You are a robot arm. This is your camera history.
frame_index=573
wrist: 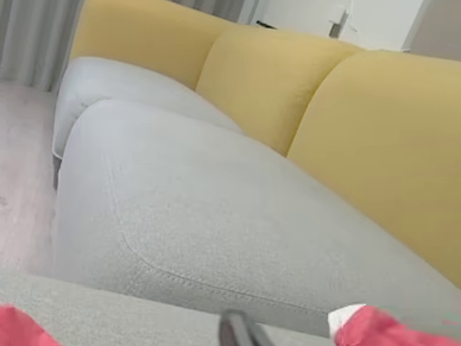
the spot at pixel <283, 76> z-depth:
1.93 meters
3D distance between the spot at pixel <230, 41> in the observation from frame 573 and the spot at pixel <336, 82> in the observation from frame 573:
1.00 meters
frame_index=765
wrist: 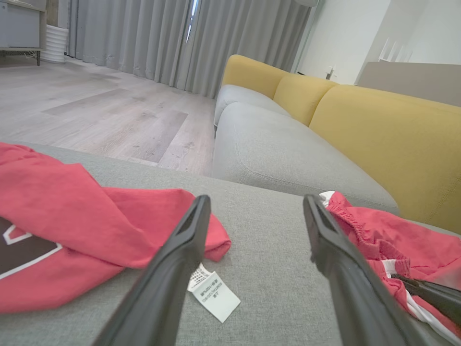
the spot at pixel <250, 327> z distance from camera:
0.18 meters
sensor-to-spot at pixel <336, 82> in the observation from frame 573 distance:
1.65 meters
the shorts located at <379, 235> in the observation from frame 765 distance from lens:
0.28 meters
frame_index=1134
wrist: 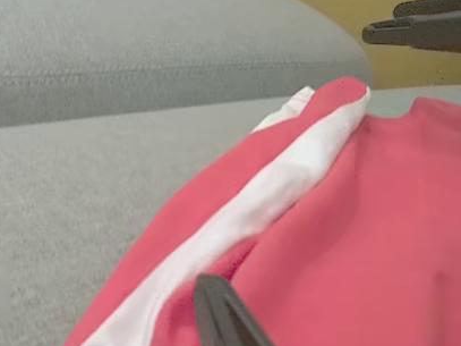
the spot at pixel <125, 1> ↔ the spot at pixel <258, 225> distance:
0.42 meters
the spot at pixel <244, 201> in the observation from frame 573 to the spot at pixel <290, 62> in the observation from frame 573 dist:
1.14 meters
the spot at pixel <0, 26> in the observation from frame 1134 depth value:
0.45 meters
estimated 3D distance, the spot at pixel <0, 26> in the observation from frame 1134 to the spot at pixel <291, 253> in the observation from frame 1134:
0.37 meters
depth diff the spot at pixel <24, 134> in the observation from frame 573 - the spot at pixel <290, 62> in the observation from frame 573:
0.38 meters
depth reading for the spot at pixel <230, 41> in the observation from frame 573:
2.57 meters
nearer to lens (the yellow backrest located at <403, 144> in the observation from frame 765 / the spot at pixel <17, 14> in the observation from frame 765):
the yellow backrest located at <403, 144> in the observation from frame 765
